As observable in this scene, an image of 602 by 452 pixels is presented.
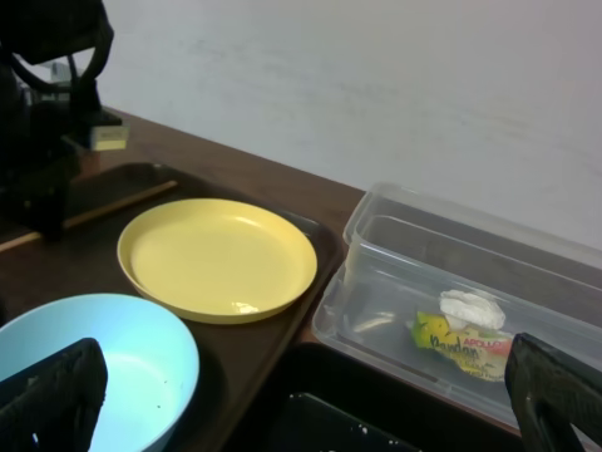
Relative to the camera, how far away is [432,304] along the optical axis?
0.35 metres

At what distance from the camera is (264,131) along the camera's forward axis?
635 millimetres

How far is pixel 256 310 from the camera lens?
348 mm

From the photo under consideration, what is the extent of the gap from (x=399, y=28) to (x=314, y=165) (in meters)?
0.22

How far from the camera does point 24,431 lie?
0.07 meters

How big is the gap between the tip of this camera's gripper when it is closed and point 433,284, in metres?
0.23

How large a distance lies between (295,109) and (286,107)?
0.047 feet

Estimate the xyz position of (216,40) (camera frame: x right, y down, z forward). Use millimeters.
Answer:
(-126, -276, 603)

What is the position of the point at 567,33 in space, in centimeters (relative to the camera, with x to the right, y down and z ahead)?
(30.3, -21.9, 45.9)

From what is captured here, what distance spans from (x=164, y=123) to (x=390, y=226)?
48.7cm

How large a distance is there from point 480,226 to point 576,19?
290mm

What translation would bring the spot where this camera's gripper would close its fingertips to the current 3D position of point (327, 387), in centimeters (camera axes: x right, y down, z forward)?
(2.0, 8.0, 19.4)

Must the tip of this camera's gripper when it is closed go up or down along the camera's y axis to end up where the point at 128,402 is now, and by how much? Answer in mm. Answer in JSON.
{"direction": "down", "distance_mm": 75}

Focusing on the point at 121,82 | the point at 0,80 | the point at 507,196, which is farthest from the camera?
the point at 121,82

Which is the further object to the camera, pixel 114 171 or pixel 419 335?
pixel 114 171

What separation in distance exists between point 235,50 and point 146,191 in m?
0.26

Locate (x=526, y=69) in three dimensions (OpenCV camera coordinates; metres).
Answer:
(0.271, -0.188, 0.487)

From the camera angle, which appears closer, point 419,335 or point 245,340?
point 245,340

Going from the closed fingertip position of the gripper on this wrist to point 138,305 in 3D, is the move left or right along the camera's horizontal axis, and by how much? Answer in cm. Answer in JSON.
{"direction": "left", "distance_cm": 11.0}

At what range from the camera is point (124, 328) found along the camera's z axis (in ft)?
0.92

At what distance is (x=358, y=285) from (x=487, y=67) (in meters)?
0.35

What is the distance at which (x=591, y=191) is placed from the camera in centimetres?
51.4

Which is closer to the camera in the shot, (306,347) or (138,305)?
(138,305)

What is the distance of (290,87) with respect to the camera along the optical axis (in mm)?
594

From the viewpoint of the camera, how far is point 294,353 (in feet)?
1.02

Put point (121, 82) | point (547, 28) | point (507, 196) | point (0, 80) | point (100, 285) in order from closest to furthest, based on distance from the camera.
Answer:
point (0, 80) < point (100, 285) < point (547, 28) < point (507, 196) < point (121, 82)

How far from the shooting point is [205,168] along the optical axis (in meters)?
0.58
